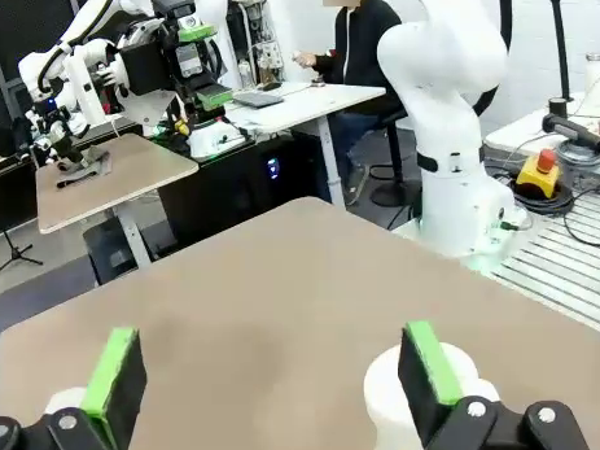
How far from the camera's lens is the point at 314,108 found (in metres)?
1.893

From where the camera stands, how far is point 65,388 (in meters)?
0.496

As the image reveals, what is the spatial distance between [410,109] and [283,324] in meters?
0.426

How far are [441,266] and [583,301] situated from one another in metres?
0.272

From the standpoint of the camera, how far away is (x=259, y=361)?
1.588 feet

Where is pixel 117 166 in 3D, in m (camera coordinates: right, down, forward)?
(-0.790, -0.250, 1.913)

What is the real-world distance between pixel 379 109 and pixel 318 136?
0.470m

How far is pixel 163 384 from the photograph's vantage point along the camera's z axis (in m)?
0.475

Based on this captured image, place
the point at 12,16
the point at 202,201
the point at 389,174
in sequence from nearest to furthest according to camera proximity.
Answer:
the point at 202,201 < the point at 389,174 < the point at 12,16

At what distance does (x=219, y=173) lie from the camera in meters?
2.009

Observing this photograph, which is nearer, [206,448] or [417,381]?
[417,381]

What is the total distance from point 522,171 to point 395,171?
1.867 metres

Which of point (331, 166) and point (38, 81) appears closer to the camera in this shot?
point (38, 81)

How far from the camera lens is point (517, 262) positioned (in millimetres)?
745

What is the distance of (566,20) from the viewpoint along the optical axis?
7.037 feet

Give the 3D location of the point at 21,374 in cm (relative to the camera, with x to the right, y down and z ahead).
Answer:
(-37.4, 20.7, 53.5)

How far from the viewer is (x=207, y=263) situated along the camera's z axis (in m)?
0.709

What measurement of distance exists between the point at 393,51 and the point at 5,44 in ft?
14.543

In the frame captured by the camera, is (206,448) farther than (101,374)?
Yes

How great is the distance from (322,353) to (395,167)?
2367 millimetres

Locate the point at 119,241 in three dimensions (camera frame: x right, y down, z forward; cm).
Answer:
(-89.3, 8.9, 221.2)

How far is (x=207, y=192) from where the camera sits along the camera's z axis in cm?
210.5

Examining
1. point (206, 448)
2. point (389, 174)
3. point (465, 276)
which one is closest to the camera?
point (206, 448)
